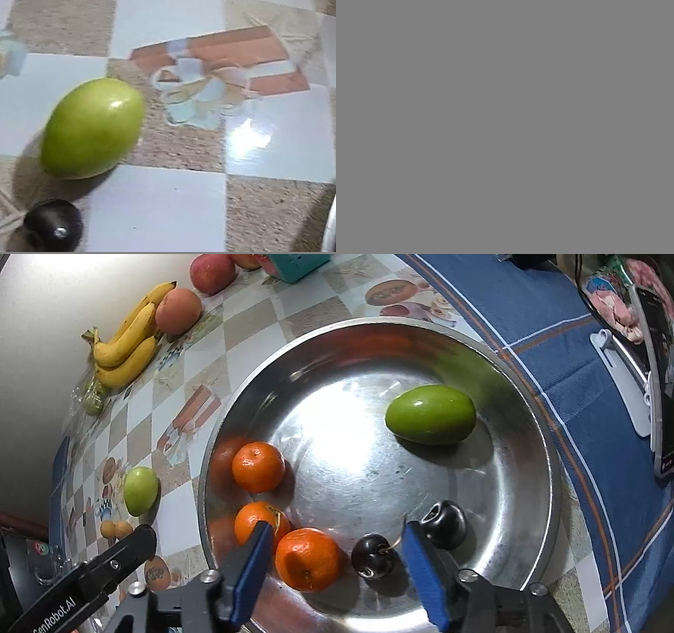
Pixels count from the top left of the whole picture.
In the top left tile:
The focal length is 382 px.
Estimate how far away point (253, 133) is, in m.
0.205
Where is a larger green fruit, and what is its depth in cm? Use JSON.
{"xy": [92, 128], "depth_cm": 15.6}
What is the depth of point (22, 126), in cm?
18.8
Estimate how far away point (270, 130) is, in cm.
20.7
